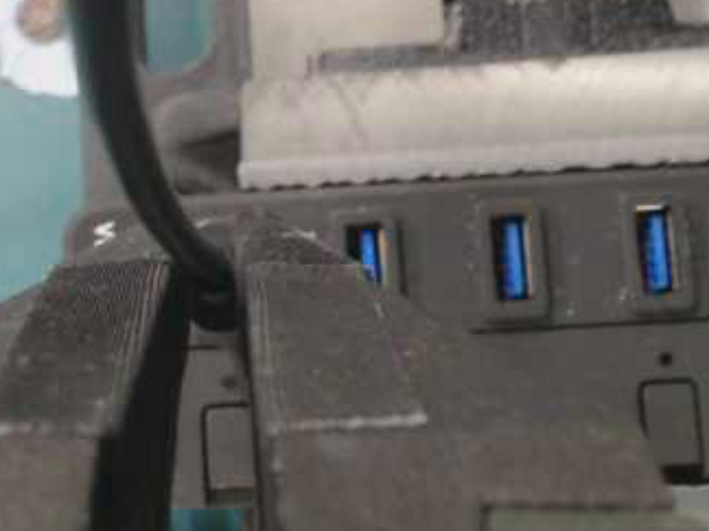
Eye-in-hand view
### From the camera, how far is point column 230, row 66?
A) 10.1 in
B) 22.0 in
A) 10.1 in

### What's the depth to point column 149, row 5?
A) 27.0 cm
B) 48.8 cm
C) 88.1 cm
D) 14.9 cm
A) 27.0 cm

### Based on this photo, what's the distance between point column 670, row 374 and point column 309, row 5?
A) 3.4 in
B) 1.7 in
A) 3.4 in

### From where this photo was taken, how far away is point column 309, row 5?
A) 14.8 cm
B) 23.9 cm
B) 23.9 cm

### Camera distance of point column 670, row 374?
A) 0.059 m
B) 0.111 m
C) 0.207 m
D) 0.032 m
C) 0.207 m

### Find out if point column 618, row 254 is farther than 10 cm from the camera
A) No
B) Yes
B) Yes

